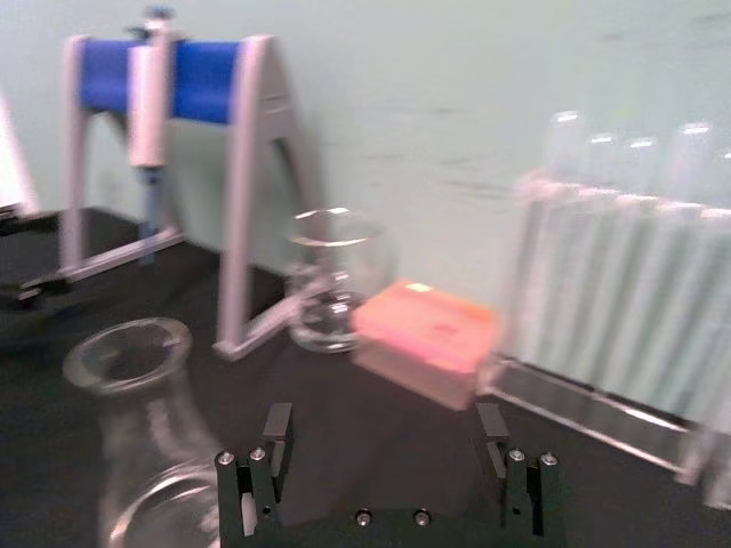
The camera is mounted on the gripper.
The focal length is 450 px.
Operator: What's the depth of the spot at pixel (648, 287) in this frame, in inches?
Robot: The depth is 13.2 in.
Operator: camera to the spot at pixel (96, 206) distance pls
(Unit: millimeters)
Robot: About 804 mm from the camera.
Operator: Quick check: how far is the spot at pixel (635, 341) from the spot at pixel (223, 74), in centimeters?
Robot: The distance is about 40.6 cm.
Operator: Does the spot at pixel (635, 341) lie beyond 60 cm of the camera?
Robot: no
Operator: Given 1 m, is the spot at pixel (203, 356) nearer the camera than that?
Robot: yes
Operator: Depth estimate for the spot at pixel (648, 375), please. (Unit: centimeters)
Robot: It's about 36.3 cm away.
